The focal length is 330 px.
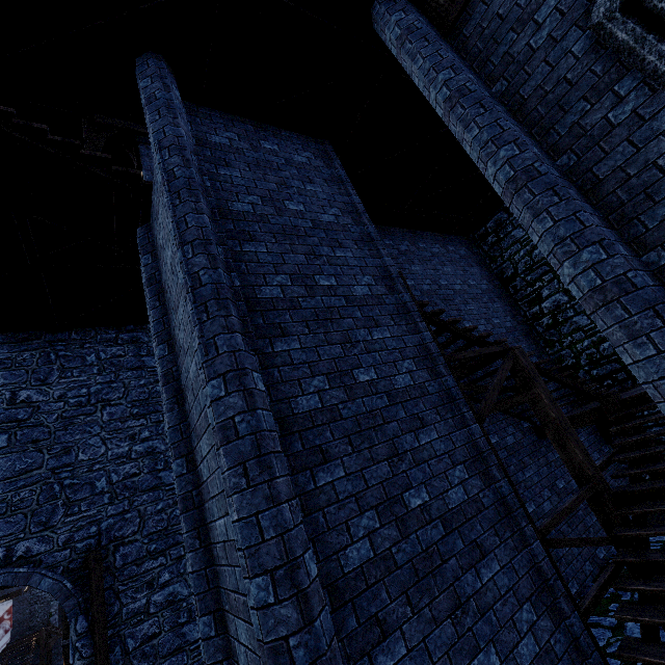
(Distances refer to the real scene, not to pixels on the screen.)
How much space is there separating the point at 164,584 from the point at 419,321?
8.41 metres

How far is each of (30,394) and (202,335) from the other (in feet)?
27.9

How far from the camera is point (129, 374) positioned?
9680mm

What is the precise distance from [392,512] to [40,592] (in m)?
40.6

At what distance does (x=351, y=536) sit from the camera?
10.4 ft

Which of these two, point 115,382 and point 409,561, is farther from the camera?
point 115,382

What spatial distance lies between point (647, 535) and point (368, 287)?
535 cm

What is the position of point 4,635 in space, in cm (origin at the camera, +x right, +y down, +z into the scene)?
(-1947, 1799, 1975)

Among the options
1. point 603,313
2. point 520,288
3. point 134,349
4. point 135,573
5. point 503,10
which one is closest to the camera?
point 603,313

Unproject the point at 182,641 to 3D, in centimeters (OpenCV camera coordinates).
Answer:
(-335, 689, 741)

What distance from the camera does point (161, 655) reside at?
717 cm

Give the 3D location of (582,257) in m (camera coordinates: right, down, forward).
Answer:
(2.43, -0.73, 3.23)

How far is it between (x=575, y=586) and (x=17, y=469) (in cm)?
1223

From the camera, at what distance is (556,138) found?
4043 mm

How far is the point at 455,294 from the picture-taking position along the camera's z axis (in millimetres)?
10188

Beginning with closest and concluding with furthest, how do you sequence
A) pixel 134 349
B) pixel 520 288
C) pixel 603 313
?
pixel 603 313
pixel 134 349
pixel 520 288

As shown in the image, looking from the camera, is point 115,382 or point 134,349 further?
point 134,349

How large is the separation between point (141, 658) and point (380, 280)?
9243mm

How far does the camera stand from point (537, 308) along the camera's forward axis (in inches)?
437

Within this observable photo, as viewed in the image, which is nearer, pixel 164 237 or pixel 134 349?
pixel 164 237

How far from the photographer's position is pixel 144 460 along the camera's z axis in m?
8.80

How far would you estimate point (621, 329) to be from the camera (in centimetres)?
303

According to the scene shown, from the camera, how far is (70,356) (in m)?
9.22
